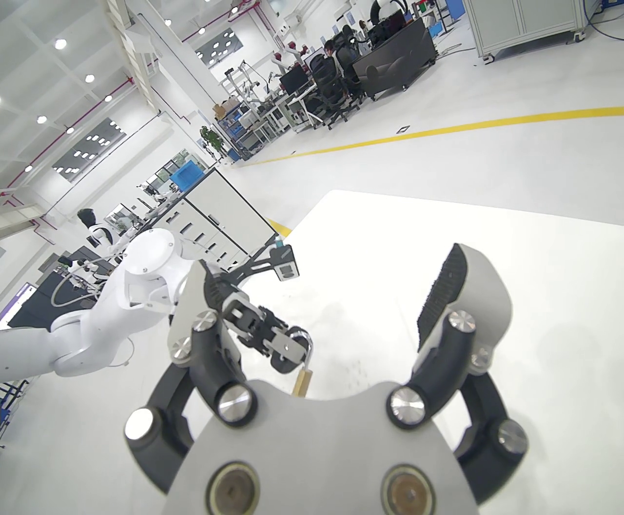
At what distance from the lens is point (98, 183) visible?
5290mm

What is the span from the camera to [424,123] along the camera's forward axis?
7.821ft

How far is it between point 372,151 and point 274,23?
6239mm

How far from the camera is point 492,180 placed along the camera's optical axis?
133.7cm

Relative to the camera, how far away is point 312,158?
4066 millimetres

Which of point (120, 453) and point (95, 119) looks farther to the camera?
point (95, 119)

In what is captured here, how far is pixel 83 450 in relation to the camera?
6.630ft

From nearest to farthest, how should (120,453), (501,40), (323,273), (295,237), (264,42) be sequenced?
(323,273) < (295,237) < (120,453) < (501,40) < (264,42)

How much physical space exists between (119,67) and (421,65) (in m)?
6.510

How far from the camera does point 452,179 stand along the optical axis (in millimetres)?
1575

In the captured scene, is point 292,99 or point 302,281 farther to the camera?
point 292,99

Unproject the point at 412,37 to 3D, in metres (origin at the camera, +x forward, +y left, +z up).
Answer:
(3.461, -1.567, 3.344)

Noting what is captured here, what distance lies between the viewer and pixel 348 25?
4.004 metres

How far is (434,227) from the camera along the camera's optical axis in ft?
1.401

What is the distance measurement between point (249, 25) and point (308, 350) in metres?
8.640

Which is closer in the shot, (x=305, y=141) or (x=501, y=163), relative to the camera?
(x=501, y=163)

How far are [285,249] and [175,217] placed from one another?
6.932ft

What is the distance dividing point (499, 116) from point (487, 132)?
0.222m

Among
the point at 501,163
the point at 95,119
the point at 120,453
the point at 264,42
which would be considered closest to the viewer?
the point at 501,163

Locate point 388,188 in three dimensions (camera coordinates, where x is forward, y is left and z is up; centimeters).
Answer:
(199.4, -64.4, 51.0)

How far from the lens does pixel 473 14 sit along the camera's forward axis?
217.1cm

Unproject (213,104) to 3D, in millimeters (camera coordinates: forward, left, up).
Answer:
(5628, 2544, 3592)

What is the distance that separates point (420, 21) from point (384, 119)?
1.901 meters
